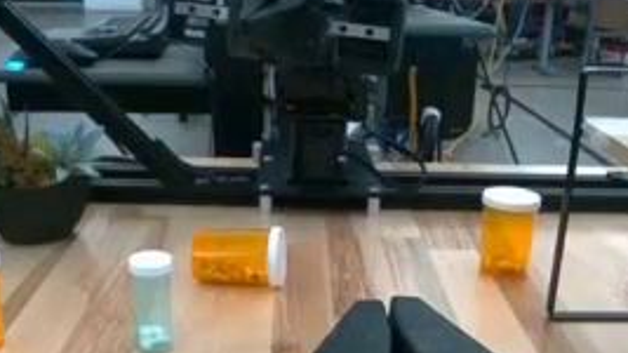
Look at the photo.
Give me the direct distance from point x=299, y=156 to point x=217, y=250. Give it in centimetres. Round it. Answer: About 18cm.
How far back is point x=170, y=95 relative to point x=217, y=250, as seen by the camera (centimetres)? Round it. Answer: About 103cm.
Measured from the camera, is point x=299, y=156 farther than point x=401, y=330? Answer: Yes.
What depth would a depth sensor at the camera report for point x=466, y=241 (centimetres)? Round it. Answer: About 72cm.
What distance separates point x=591, y=267 from the camera (centimetres)? Round it. Answer: About 67cm.
What's the distance to point x=342, y=248 from the camera position (centimetres)? Round it. Answer: About 69cm.
If you stretched a string from point x=401, y=330 straight to point x=591, y=267, how long would it be (centimetres)? Round it. Answer: About 62cm.
How far is it from point x=466, y=241 over to point x=342, y=248 (centimetres)? Round it. Answer: About 12cm.
